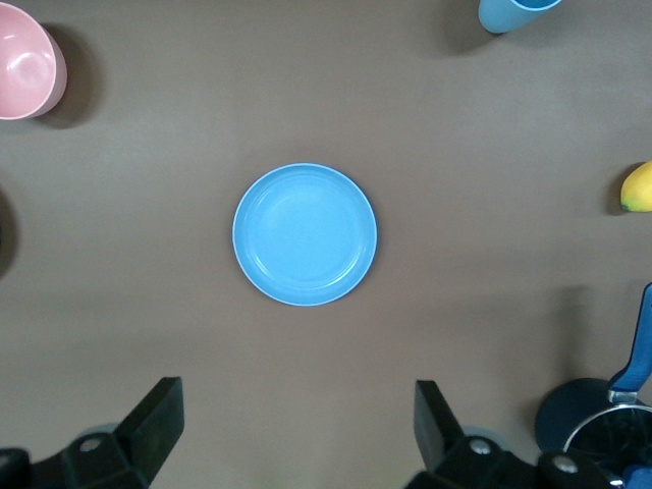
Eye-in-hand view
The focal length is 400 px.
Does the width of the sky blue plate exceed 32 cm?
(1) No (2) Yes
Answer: (1)
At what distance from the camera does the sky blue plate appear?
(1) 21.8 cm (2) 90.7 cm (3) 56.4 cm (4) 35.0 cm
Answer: (3)
